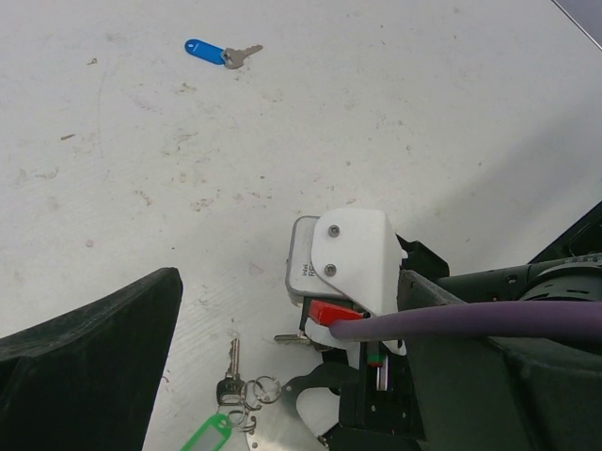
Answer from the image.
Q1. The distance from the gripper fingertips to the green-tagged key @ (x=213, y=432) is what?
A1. Around 22.4 cm

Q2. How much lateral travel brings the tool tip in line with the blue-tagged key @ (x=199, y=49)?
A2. 11.1 cm left

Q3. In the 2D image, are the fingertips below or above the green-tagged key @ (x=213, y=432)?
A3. Above

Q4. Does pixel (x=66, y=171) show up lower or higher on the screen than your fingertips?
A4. Higher

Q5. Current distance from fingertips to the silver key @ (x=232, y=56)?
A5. Around 37.3 cm

